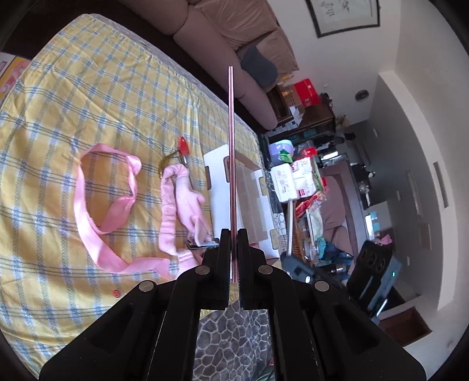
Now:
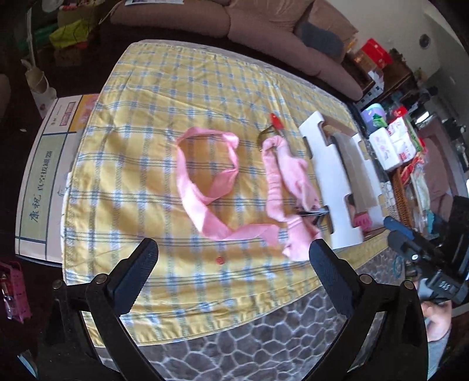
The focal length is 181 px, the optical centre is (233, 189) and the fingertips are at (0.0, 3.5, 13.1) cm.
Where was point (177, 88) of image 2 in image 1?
[98, 87]
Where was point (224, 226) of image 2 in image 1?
[118, 258]
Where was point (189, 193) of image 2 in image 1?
[84, 220]
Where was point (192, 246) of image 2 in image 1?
[89, 278]
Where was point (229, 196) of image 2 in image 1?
[124, 226]
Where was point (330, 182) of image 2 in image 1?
[222, 218]
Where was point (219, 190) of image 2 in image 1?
[114, 220]
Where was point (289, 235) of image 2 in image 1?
[180, 268]
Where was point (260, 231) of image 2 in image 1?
[152, 265]
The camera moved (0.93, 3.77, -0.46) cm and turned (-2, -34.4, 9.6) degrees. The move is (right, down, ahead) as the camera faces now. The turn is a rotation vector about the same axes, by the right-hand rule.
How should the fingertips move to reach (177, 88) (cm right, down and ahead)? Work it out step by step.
Same point in image 1: (98, 87)
Lens distortion: too large to triangulate
Depth: about 26.0 cm
Right of the camera: about -9.3 cm
Down from the camera: about -16.8 cm
Offset = (right, down, depth) - fingertips = (-9.3, -16.8, 26.0) - (0.0, 3.5, 13.1) = (-9.3, -20.3, 12.9) cm
Between the fingers? no
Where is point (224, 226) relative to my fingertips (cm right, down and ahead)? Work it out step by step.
Same point in image 1: (118, 258)
Lens distortion: too large to triangulate
Depth: about 20.4 cm
Right of the camera = (x - centre x) * depth / focal length = (224 - 233) * 20.4 / 181 = -1.0 cm
Down from the camera = (y - centre y) * depth / focal length = (226 - 189) * 20.4 / 181 = 4.2 cm
Offset = (right, down, depth) - fingertips = (-1.0, 4.2, 20.4) - (0.0, 3.5, 13.1) = (-1.0, 0.7, 7.3) cm
Between the fingers? no
